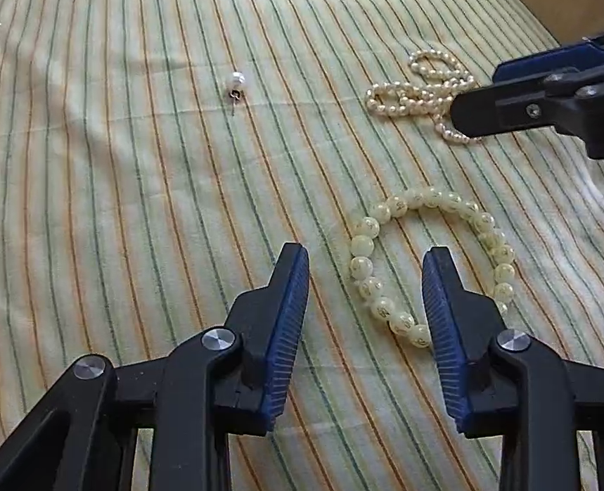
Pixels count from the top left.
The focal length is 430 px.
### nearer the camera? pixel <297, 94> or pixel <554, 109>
pixel <554, 109>

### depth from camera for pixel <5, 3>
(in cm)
16.8

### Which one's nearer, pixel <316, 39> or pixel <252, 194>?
pixel <252, 194>

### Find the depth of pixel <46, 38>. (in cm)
16.3

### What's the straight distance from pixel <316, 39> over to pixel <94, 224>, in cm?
12.6

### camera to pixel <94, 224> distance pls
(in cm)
13.5

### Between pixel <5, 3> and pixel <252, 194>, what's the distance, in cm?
18.3

